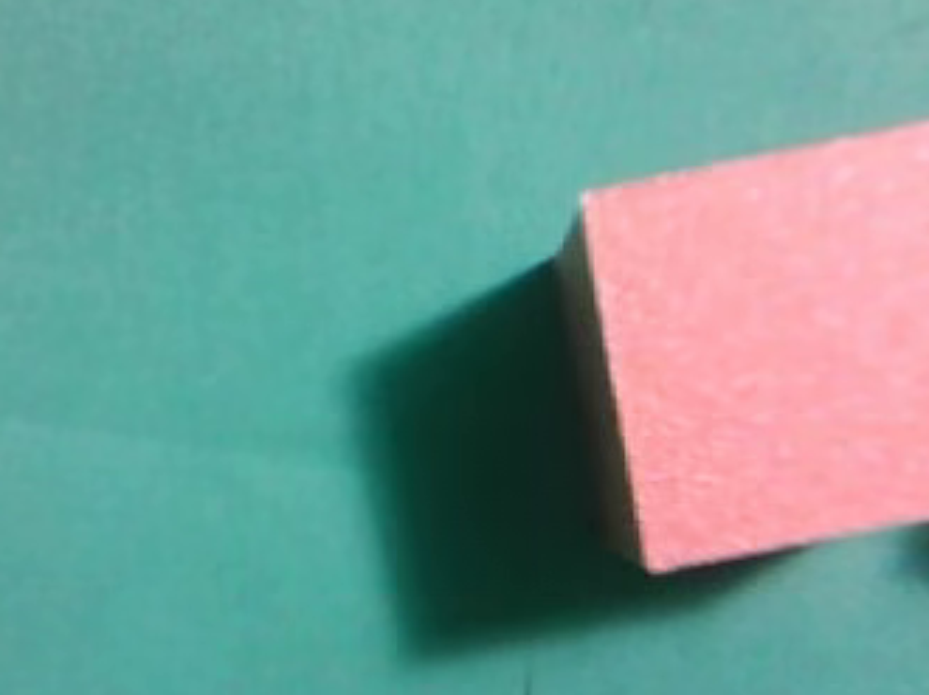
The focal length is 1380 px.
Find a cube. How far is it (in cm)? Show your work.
Pixel: (786, 316)
Opposite edges: (759, 159), (831, 535)
Apparent span = √((831 - 759)² + (535 - 159)²) = 383 px
Actual span ≈ 3.0 cm
Depth = focal length × actual span / apparent span = 1380 × 3.0 / 383 = 10.8 cm
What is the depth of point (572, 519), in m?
0.139
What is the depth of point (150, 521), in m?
0.142
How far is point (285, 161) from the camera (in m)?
0.139
